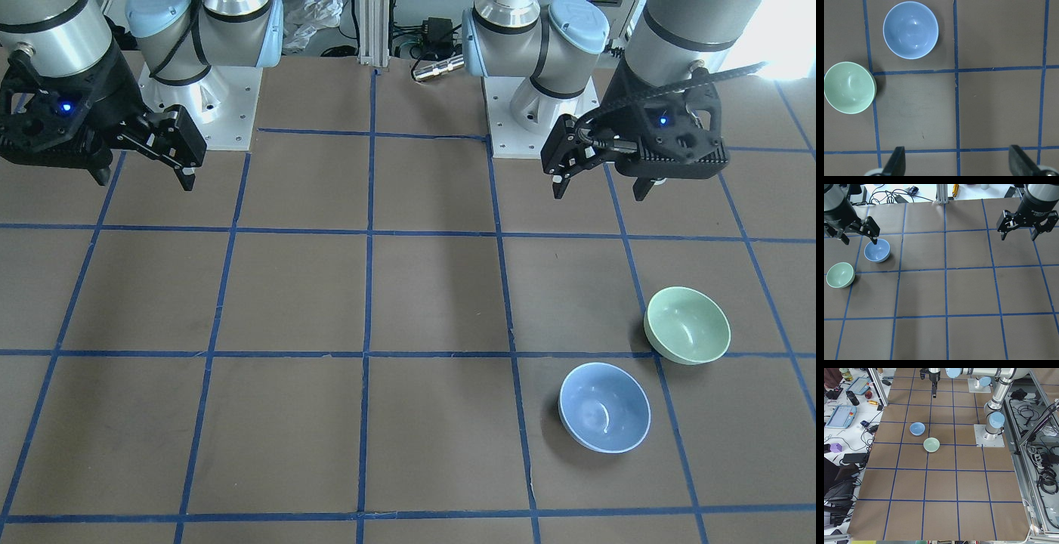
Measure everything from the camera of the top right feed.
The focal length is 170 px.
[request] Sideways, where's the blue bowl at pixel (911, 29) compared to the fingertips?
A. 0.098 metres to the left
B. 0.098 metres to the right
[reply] A
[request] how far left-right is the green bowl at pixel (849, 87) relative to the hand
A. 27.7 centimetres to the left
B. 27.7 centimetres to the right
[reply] A
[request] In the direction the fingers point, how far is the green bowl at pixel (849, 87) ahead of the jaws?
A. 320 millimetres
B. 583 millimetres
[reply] A
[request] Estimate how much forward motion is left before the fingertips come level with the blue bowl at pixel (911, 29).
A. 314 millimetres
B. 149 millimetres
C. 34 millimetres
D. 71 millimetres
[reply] A
